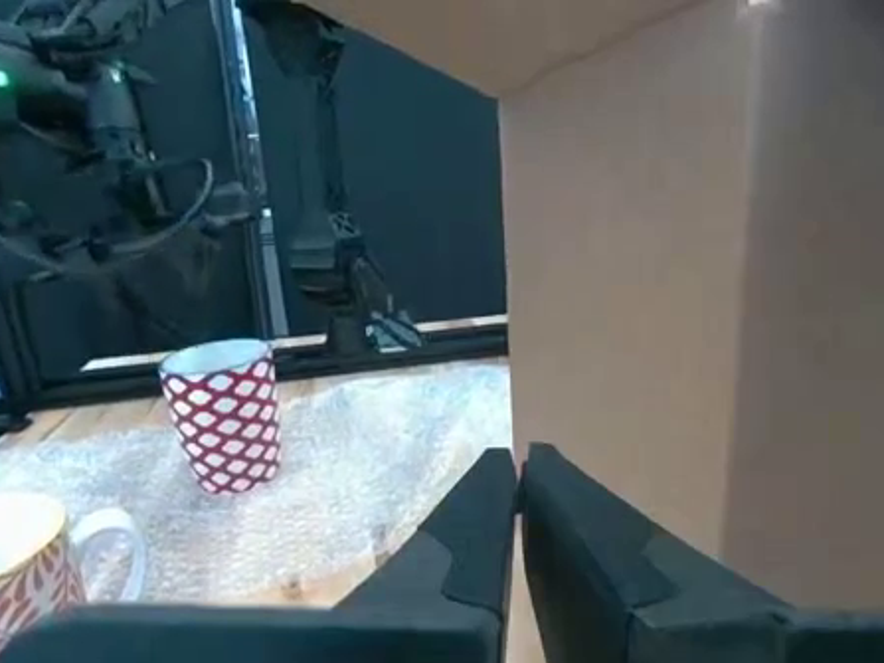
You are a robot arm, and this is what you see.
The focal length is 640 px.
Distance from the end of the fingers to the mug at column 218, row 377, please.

About 40.0 cm

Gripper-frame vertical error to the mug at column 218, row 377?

Down 12.0 cm

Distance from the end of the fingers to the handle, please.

About 26.8 cm

